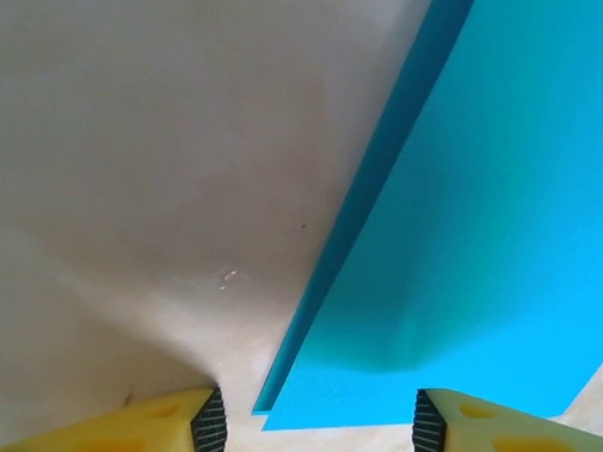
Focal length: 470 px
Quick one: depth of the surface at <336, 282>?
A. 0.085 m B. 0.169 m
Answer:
A
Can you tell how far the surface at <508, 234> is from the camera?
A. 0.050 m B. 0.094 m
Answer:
B
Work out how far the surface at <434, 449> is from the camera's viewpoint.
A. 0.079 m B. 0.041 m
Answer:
A
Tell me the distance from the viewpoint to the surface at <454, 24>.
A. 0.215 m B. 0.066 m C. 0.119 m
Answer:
B
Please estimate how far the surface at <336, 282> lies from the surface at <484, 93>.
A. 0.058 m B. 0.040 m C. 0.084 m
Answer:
B
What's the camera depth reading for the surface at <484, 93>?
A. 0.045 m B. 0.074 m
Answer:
B
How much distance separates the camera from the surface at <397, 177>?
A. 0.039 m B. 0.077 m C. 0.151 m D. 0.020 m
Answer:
B
